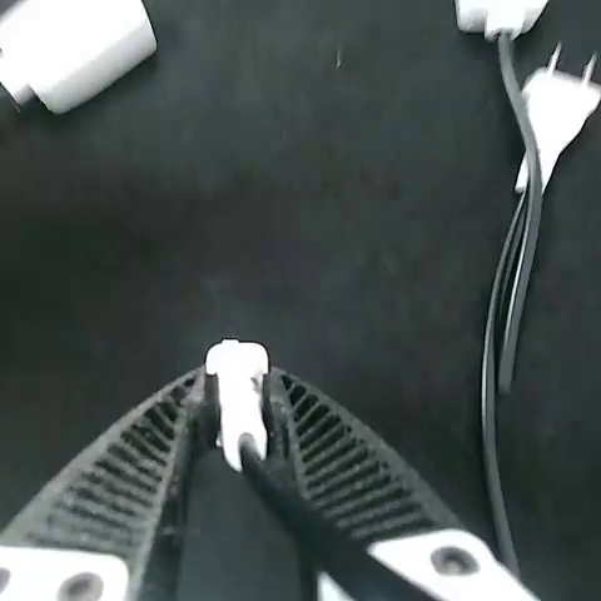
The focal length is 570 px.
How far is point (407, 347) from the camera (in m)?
0.18
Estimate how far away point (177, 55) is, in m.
0.20
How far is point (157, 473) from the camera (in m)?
0.09
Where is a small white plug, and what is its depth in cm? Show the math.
Location: (562, 99)
Opposite edges: (524, 92), (580, 129)
Span in the image = sqrt((580 - 524)^2 + (129 - 92)^2) = 67 px
True span ≈ 2.2 cm
Distance = focal length * true span / span in the image = 570 * 2.2 / 67 = 18.7 cm
